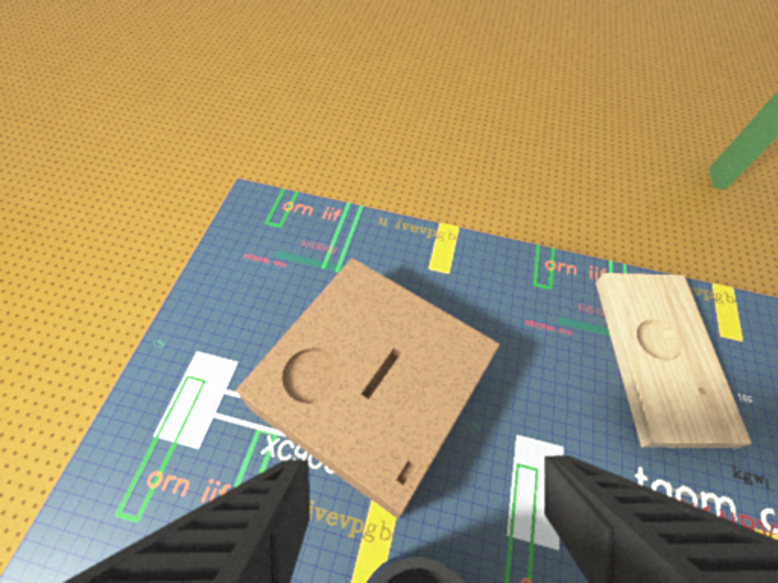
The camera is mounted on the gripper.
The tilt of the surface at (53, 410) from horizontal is 0°.
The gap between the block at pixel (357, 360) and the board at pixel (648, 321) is 3.9 inches.
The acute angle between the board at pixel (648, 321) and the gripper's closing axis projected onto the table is 89°.
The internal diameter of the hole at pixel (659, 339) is 1.3 inches.
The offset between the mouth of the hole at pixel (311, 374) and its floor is 0.2 inches.
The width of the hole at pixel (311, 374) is 1.4 inches.
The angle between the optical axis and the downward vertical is 31°.
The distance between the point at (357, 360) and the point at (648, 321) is 8.7 inches.
